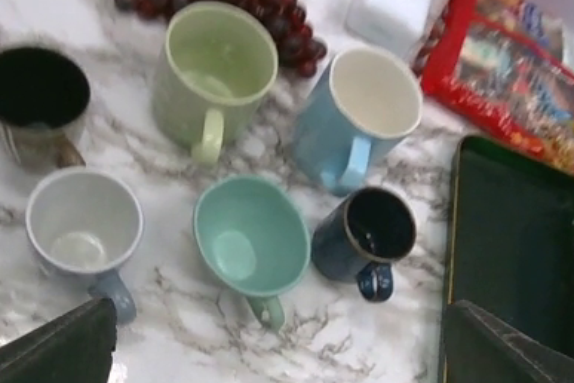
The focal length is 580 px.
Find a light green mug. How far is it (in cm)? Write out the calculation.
Location: (215, 73)
Edges: (166, 136), (247, 14)
Apparent size = √((247 − 166)² + (136 − 14)²) = 146 px
True size ≈ 11.7 cm
Distance from the camera = focal length × true size / apparent size = 580 × 11.7 / 146 = 46.5 cm
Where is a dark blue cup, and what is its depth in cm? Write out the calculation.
Location: (374, 233)
Edges: (343, 281), (388, 192)
Apparent size = √((388 − 343)² + (281 − 192)²) = 100 px
True size ≈ 8.1 cm
Distance from the camera = focal length × true size / apparent size = 580 × 8.1 / 100 = 47.0 cm
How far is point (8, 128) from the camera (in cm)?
35.5
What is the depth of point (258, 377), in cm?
45.4
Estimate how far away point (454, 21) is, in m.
0.631
